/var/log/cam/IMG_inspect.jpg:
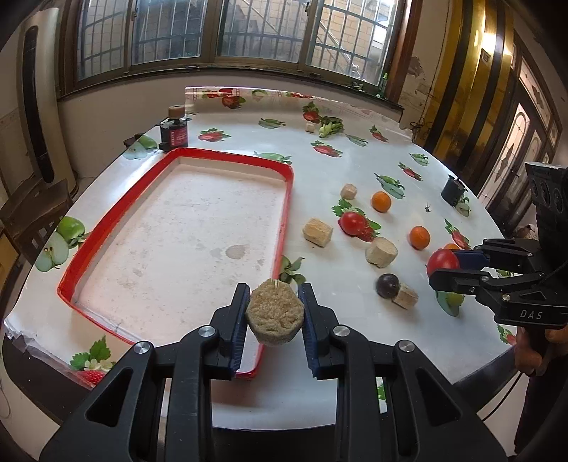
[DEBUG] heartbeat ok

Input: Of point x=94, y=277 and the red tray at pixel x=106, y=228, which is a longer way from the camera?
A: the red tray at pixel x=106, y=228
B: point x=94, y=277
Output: A
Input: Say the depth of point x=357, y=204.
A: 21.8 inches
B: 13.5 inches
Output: B
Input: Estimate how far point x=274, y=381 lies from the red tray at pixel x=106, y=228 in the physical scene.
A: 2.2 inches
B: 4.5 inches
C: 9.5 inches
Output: C
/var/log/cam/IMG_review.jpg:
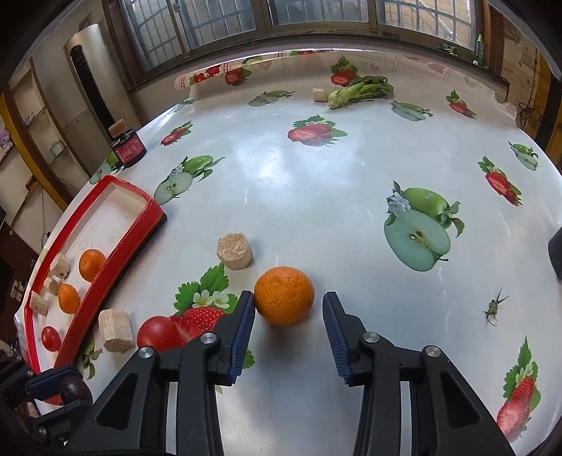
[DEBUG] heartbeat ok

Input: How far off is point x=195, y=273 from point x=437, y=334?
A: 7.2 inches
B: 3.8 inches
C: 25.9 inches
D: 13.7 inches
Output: A
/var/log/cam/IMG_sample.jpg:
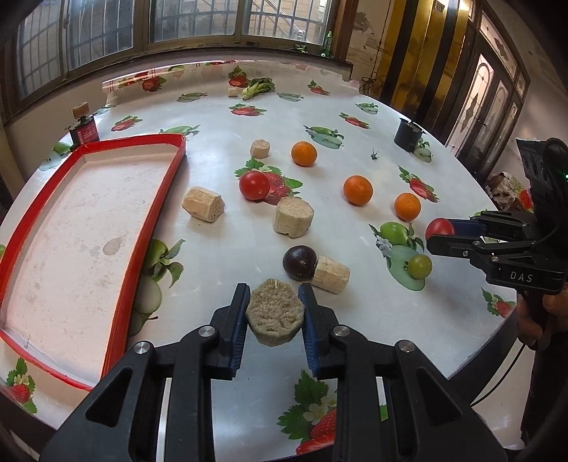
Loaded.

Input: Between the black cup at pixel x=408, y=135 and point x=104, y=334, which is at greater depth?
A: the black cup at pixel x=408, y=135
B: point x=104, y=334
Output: A
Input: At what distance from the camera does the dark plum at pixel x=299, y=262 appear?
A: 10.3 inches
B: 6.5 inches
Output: B
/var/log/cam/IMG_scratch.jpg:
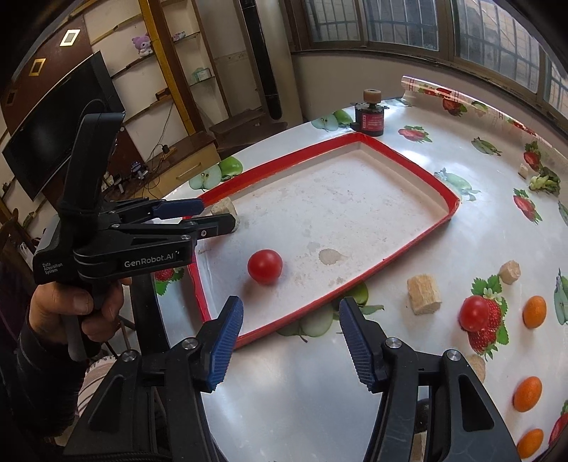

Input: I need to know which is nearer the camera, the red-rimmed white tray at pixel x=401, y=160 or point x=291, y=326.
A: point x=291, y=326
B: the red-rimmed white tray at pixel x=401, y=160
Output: A
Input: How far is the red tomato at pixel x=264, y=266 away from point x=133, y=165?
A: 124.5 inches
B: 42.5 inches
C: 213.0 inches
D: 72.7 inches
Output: D
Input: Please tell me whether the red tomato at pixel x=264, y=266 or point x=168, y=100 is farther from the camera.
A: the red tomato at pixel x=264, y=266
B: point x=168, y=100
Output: B
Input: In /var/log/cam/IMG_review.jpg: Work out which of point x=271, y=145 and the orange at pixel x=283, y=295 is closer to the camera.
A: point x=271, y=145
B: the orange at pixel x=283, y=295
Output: B
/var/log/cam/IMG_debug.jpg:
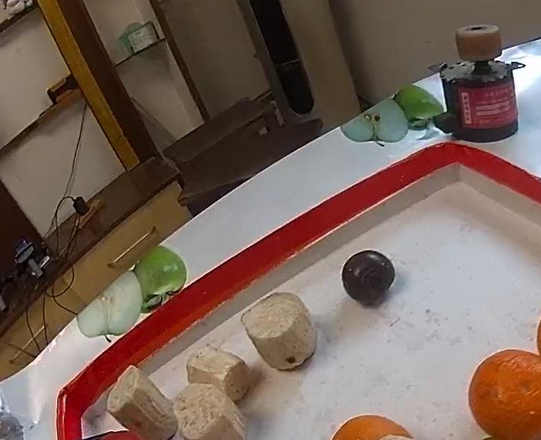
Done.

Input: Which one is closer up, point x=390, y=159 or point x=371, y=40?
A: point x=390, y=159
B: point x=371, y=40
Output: A
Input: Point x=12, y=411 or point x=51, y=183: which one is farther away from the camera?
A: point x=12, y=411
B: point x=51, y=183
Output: B
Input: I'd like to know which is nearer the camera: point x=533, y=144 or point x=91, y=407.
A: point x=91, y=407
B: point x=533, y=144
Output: A
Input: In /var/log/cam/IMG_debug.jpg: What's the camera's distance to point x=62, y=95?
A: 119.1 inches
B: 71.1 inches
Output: B
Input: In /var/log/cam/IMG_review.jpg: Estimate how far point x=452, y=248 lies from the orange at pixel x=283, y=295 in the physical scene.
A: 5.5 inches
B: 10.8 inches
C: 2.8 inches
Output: A
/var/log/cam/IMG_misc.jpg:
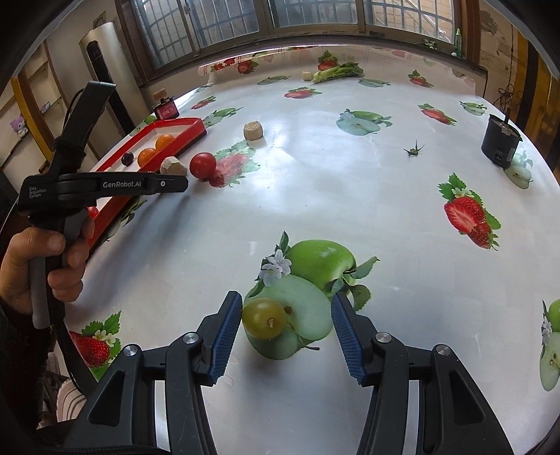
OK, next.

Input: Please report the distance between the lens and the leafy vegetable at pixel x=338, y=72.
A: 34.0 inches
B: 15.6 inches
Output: B
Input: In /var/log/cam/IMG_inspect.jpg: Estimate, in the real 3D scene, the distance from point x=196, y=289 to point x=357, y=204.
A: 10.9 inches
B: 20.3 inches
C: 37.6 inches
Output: A
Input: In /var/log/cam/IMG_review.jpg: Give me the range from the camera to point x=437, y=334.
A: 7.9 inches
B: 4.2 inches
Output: B
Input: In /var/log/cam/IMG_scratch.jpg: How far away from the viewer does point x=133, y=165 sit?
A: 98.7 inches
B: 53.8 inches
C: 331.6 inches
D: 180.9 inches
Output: B
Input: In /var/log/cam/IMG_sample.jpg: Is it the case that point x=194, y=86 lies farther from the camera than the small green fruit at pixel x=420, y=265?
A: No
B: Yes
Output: B
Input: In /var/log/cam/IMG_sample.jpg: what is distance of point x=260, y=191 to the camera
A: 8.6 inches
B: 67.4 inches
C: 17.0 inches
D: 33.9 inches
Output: A
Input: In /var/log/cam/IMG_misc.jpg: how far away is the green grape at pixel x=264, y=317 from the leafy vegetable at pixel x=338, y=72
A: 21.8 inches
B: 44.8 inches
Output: A
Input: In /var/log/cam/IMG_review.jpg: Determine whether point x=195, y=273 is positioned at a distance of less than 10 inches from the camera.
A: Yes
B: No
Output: A
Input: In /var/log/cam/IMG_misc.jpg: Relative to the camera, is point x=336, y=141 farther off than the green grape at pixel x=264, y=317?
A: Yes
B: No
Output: A
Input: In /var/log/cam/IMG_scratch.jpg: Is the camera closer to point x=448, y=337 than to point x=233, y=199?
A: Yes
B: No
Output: A
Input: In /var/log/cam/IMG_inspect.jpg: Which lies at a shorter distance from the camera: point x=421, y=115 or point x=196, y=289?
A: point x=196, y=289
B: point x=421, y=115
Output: A
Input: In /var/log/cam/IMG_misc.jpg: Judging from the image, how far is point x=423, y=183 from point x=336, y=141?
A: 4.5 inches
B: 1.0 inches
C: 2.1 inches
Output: A
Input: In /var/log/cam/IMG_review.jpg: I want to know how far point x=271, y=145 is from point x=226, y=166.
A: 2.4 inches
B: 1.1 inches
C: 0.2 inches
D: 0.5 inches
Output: A
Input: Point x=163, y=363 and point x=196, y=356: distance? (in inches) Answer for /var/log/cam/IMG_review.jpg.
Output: 0.6 inches.
